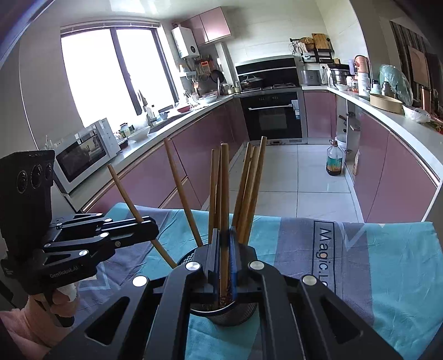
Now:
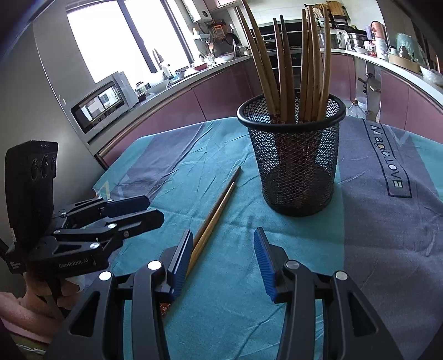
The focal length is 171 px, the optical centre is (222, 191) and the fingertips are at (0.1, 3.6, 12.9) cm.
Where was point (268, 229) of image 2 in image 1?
[202, 331]
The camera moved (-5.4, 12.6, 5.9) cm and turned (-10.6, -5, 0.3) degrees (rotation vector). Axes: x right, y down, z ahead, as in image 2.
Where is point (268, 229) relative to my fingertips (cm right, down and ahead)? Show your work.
In image 1: (202, 331)
Lens distortion: too large to triangulate
Depth by eye ≈ 15.6 cm
Right of the camera ≈ 4.4 cm
Down from the camera ≈ 3.6 cm
From the fingertips = (right, down, depth) - fingertips = (4.4, 3.6, 15.6) - (0.1, 3.6, 12.9) = (4.3, 0.0, 2.7) cm
Between the fingers? no
